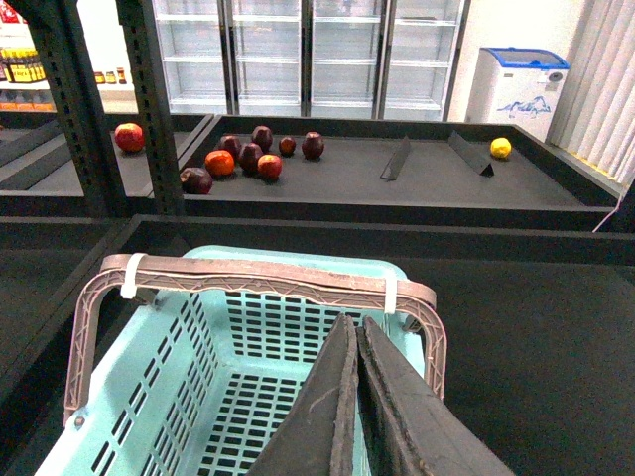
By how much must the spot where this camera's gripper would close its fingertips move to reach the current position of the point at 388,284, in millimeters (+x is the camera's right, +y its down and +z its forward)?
(44, 9, 192)

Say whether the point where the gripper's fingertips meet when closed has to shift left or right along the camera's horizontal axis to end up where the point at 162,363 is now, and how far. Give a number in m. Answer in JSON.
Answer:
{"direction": "left", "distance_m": 0.176}

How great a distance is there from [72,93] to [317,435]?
2.815 ft

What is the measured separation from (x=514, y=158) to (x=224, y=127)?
1124 mm

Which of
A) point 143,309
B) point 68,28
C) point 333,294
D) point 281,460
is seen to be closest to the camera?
point 281,460

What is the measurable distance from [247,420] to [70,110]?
0.648 metres

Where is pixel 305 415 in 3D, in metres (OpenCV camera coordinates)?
(-0.002, 0.028, 0.065)

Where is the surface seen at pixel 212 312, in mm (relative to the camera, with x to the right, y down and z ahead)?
(-145, 98, 550)

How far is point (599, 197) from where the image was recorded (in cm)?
107.4

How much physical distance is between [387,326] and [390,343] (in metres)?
0.374

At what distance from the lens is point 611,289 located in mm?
788

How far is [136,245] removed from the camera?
798 millimetres

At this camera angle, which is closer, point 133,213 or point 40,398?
point 40,398

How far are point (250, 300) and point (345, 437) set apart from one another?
0.492 metres

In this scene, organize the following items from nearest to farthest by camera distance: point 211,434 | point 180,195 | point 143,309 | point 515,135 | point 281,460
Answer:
point 281,460
point 143,309
point 211,434
point 180,195
point 515,135

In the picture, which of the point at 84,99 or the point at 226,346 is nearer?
the point at 226,346

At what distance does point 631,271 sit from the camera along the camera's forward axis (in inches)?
33.15

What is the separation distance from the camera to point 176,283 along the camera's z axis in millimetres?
305

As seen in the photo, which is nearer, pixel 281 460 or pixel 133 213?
pixel 281 460

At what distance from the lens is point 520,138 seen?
5.013 feet

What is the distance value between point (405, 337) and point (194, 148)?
1.052 metres

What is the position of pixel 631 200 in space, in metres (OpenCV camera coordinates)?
(0.711, -0.095, 0.888)

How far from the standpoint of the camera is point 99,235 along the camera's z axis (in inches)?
33.47

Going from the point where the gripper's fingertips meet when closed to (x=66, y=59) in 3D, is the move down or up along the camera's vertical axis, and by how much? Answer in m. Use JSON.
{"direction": "up", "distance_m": 0.350}

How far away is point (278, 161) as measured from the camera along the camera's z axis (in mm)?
1221

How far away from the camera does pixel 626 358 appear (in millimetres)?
628

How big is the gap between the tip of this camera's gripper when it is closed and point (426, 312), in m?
0.207
